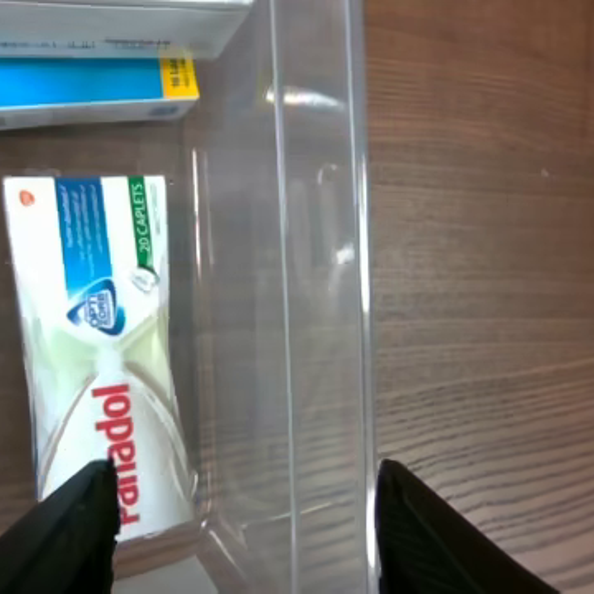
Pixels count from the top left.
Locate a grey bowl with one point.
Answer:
No grey bowl visible
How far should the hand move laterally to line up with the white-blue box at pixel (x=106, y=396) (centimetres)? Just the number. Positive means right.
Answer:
-4.6
